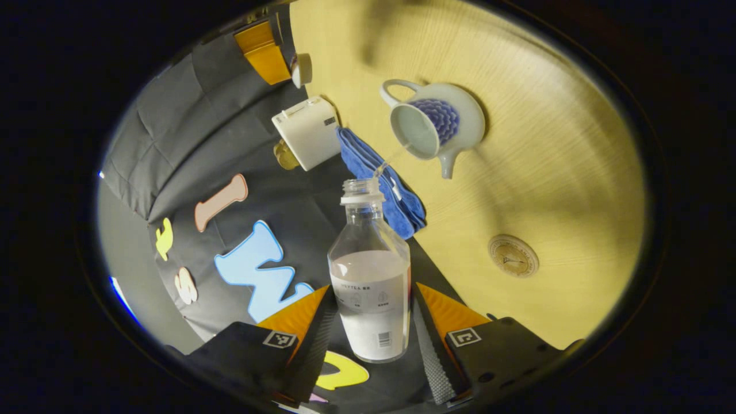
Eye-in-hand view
the open white-and-blue teapot @ 437,118 further than 5 cm from cam
True or false?
Answer:
True
How much depth separates point 450,308 from point 324,230? No need to be exact. Answer in a sentence.
Answer:
How much farther point 324,230 is than point 450,308 from the camera: 43 cm.
Let me know the depth of the coaster @ 512,255. No need to be exact. Answer in a sentence.
Answer:
The estimated depth of the coaster @ 512,255 from the camera is 21 cm.
Can you tell how far point 457,244 is from the camera? No need to be exact. Answer in a sentence.
Answer:
Measured from the camera, point 457,244 is 36 cm away.
Estimate how far from the lens point 419,100 is. No need to be exact. Answer in a sentence.
Answer:
The distance from the camera to point 419,100 is 12 cm.
What's the distance to point 326,292 from the camera position? No need to be exact. Answer in a sentence.
Answer:
Along the camera's viewing axis, point 326,292 is 12 cm out.
Can you estimate how far the open white-and-blue teapot @ 437,118 is from point 324,230? No need to be exact. Answer in a sentence.
Answer:
The straight-line distance between point 324,230 and the open white-and-blue teapot @ 437,118 is 47 cm.
How far is point 375,182 from where the picture was taken? No need to be exact. Answer in a sentence.
Answer:
The distance between the camera and point 375,182 comes out to 12 cm.
